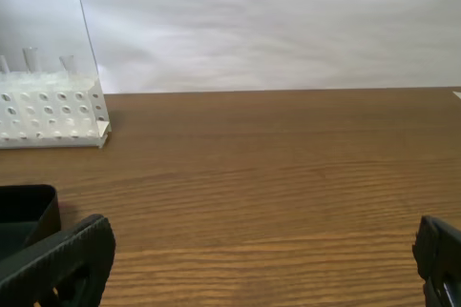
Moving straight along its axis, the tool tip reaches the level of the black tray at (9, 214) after 13.2 cm.
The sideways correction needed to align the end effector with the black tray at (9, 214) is 26.8 cm to the left.
